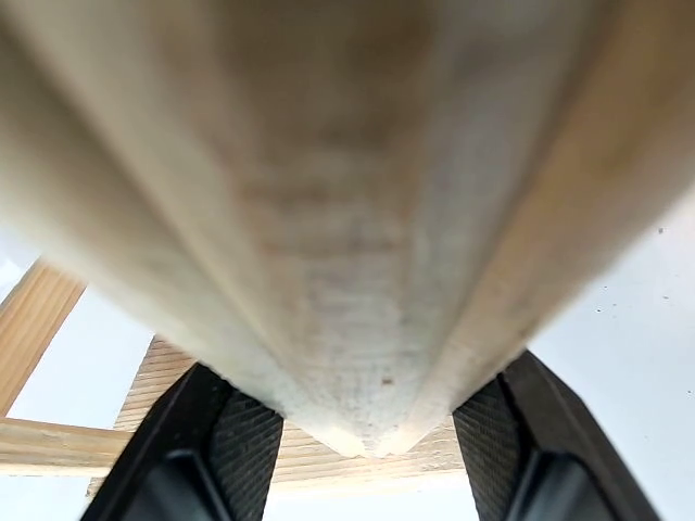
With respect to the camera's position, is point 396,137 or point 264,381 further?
point 264,381

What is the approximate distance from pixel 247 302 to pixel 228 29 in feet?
0.107

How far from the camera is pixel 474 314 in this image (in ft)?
0.165

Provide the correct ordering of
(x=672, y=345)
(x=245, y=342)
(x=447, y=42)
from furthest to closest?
(x=672, y=345), (x=245, y=342), (x=447, y=42)

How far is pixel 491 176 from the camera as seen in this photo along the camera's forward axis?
1.43 inches

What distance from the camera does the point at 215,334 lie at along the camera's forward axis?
2.18 inches

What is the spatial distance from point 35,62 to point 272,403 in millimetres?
63

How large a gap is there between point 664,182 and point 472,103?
0.026m

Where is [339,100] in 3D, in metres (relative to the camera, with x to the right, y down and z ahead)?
(-0.002, -0.017, 0.032)

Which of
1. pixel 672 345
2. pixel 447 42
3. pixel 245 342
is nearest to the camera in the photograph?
pixel 447 42

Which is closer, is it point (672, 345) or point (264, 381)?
point (264, 381)

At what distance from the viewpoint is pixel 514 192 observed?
0.124ft

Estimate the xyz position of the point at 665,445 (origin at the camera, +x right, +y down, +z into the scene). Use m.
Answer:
(0.163, 0.087, 0.172)

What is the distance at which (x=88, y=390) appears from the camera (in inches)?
10.61

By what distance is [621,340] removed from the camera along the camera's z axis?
0.693 ft

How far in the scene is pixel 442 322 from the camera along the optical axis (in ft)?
0.168

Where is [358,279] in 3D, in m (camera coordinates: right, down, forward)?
(0.000, 0.000, 0.045)

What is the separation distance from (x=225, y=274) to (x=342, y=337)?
0.80 inches

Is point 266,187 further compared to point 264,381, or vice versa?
point 264,381

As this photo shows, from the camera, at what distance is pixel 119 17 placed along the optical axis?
0.094 ft

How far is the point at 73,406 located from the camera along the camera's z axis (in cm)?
26.3

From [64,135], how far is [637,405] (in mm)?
258

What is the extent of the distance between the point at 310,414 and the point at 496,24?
0.073m
